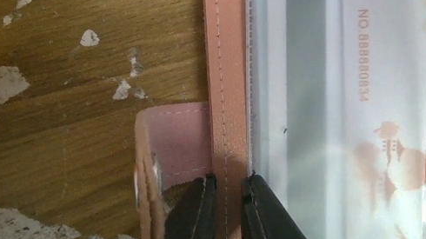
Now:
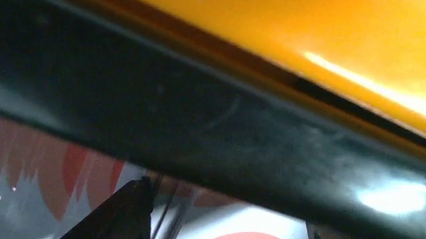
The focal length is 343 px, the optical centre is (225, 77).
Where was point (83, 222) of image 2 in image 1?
on the gripper
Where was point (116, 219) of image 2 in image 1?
on the gripper
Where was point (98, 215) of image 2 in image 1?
on the gripper
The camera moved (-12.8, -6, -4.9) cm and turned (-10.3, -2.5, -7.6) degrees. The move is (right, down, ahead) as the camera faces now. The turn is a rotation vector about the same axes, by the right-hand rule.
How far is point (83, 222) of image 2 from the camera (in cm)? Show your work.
In image 1: it moves with the camera, so can't triangulate
Depth ~ 6.8 cm
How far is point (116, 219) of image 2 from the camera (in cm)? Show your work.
In image 1: it moves with the camera, so can't triangulate
Depth ~ 7.2 cm
